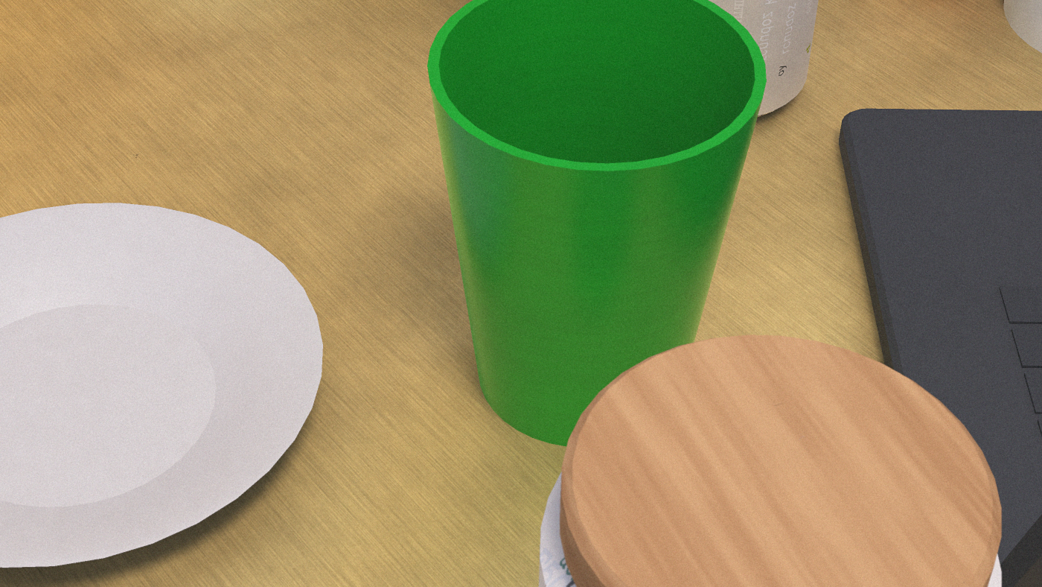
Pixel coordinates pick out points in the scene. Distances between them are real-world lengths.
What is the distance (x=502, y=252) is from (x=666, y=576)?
0.174 metres

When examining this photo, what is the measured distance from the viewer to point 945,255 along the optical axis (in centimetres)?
57.3

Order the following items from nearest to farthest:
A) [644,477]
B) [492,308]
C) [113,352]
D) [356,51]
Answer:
[644,477], [492,308], [113,352], [356,51]

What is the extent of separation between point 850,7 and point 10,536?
38.4 centimetres

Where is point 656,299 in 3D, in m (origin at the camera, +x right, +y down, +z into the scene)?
(0.036, 0.002, 0.482)

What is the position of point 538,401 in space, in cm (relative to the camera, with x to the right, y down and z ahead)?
(0.5, 3.1, 51.4)

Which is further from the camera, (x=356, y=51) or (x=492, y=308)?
(x=356, y=51)

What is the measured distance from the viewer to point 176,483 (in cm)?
50.1

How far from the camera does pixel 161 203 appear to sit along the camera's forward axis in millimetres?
604

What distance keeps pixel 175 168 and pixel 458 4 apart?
0.460ft

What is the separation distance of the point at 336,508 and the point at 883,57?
29.1 centimetres

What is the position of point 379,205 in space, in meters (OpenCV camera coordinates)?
(-0.047, -0.029, 0.605)

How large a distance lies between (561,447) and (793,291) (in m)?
0.102

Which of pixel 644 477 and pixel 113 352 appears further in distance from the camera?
pixel 113 352

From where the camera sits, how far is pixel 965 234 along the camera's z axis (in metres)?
0.581

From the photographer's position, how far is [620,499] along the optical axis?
1.068 ft

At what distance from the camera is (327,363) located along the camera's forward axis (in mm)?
550

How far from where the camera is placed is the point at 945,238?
0.579 m

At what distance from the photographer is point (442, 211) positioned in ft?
1.980

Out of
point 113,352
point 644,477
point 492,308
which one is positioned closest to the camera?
point 644,477

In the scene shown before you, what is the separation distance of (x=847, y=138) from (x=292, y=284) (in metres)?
0.201

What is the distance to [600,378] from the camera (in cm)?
50.2
